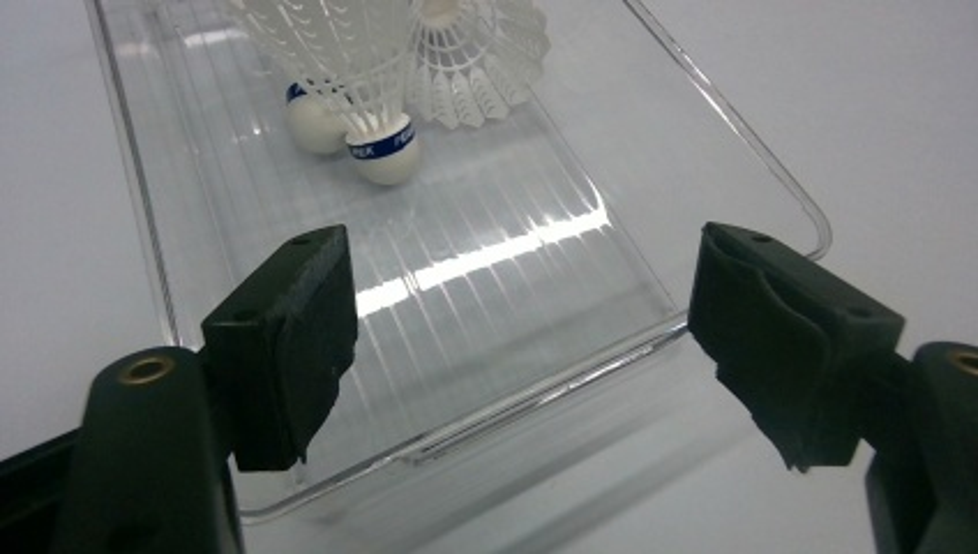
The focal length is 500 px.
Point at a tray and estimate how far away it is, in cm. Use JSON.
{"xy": [524, 252], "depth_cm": 20.5}
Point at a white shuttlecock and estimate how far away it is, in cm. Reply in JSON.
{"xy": [480, 40], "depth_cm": 23.6}
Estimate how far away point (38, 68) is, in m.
0.214
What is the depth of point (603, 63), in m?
0.264
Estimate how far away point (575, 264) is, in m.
0.205
